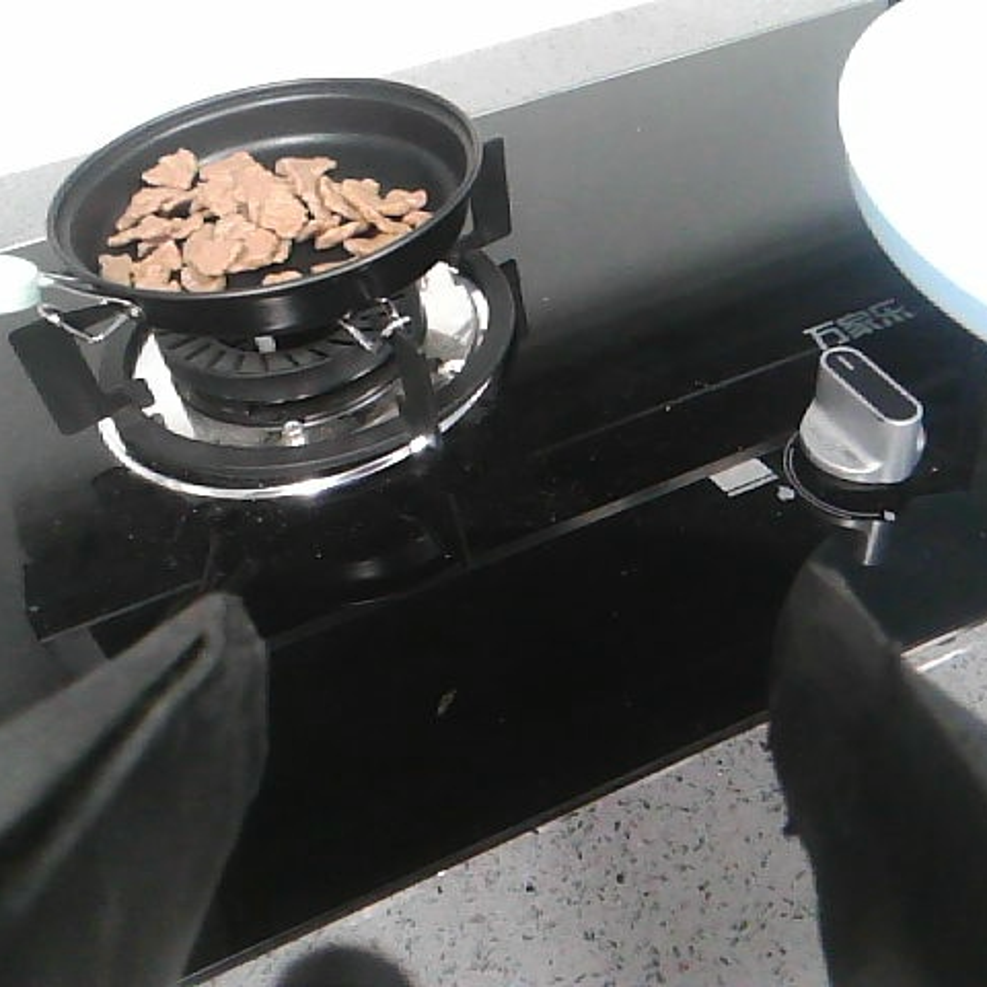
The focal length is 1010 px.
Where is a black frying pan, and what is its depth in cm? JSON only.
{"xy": [399, 134], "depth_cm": 43.4}
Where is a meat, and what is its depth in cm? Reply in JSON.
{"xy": [235, 214], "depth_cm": 39.4}
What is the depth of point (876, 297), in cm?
43.0
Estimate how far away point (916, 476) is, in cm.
35.9
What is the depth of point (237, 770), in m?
0.102
